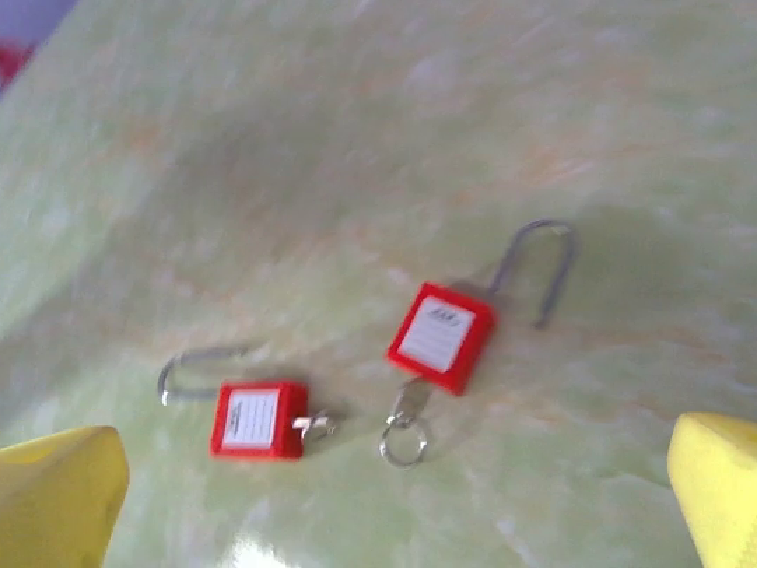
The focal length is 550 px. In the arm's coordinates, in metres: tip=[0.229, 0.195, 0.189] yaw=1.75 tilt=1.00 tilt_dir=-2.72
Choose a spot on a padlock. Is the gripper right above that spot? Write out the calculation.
Padlock: pixel (445, 330)
Spot straight below the gripper: (544, 503)
Offset right in the picture ≈ -0.032 m
Offset up in the picture ≈ 0.076 m
Picture right, in the arm's axes = (cos(yaw), sin(yaw)) = (cos(1.75), sin(1.75)) = (-0.178, 0.984)
Picture up, in the arm's axes = (-sin(yaw), cos(yaw)) = (-0.984, -0.178)
Move = offset right × picture right + offset up × picture up = -0.032 × (-0.178, 0.984) + 0.076 × (-0.984, -0.178) = (-0.069, -0.045) m
New position = tip + move = (0.229, 0.195) + (-0.069, -0.045) = (0.160, 0.150) m
Length of the move = √((-0.069)² + (-0.045)²) = 0.082 m
Lined up (within 0.02 m)? 0.082 ≥ 0.02, so no
